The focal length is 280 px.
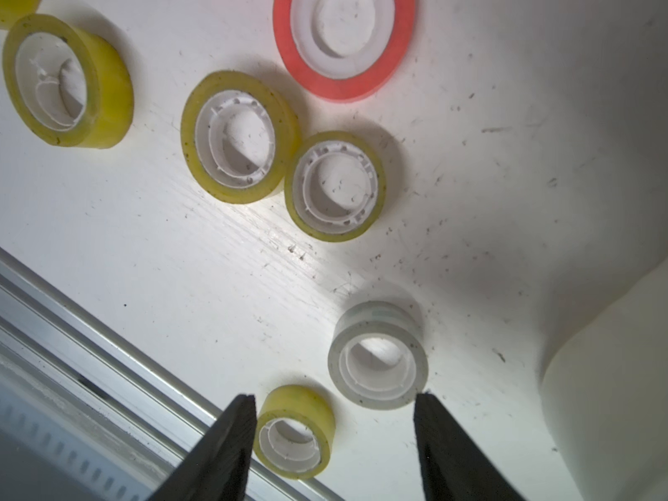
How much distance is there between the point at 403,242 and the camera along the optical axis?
0.435 ft

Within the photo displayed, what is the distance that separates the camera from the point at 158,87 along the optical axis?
129mm

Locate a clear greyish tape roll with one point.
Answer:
(378, 355)

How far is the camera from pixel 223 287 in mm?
153

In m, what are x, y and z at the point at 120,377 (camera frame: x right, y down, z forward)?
(-0.138, 0.077, 0.181)

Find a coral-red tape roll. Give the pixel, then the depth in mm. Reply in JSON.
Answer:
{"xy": [345, 42], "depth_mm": 114}

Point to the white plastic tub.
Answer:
(645, 368)

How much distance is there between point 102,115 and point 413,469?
0.235 metres

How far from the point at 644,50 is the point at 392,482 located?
0.225 meters

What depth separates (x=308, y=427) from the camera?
149 millimetres

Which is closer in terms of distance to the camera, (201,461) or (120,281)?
(201,461)

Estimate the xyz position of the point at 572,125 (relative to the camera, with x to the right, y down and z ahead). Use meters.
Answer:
(0.094, -0.046, 0.111)

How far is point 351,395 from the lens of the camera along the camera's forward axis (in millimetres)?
138

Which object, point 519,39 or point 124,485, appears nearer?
point 519,39

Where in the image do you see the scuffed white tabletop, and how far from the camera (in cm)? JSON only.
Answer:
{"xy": [495, 151], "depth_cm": 11.7}

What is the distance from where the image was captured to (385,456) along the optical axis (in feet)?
0.552

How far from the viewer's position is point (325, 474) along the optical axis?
179 millimetres

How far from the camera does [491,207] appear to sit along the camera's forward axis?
123 millimetres

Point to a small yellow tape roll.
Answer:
(294, 431)

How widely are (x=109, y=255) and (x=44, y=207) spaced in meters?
0.043

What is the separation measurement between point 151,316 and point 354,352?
0.121 m

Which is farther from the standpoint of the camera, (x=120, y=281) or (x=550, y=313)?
(x=120, y=281)
